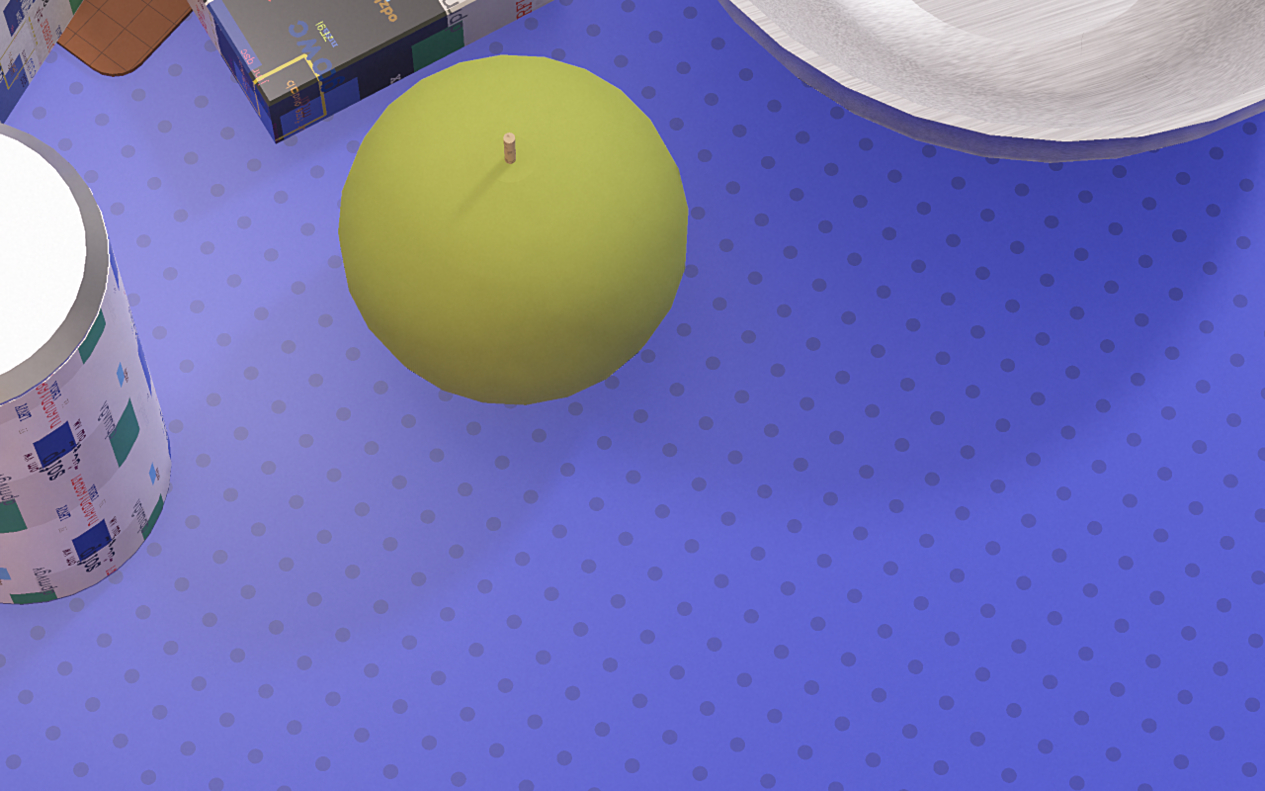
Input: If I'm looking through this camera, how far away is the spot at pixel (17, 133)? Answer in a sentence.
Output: The spot at pixel (17, 133) has a depth from the camera of 0.717 m.
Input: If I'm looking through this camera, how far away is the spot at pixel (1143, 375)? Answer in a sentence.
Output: The spot at pixel (1143, 375) has a depth from the camera of 0.830 m.
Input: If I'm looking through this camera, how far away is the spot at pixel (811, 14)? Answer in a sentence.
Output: The spot at pixel (811, 14) has a depth from the camera of 0.848 m.
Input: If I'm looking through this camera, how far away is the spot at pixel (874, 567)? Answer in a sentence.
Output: The spot at pixel (874, 567) has a depth from the camera of 0.811 m.
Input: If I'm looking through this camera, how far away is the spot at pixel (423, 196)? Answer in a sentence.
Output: The spot at pixel (423, 196) has a depth from the camera of 0.769 m.
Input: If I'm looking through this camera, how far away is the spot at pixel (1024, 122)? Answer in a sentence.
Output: The spot at pixel (1024, 122) has a depth from the camera of 0.836 m.
